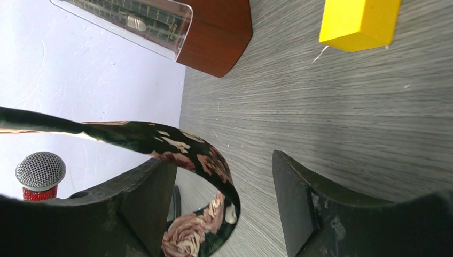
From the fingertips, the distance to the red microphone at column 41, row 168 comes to 27.7cm.
